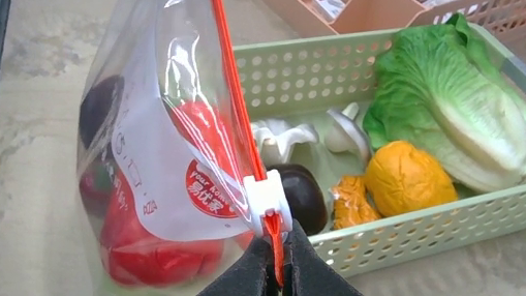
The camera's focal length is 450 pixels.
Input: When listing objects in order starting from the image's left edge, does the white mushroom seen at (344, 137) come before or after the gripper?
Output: After
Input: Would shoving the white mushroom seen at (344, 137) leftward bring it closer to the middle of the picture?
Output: Yes
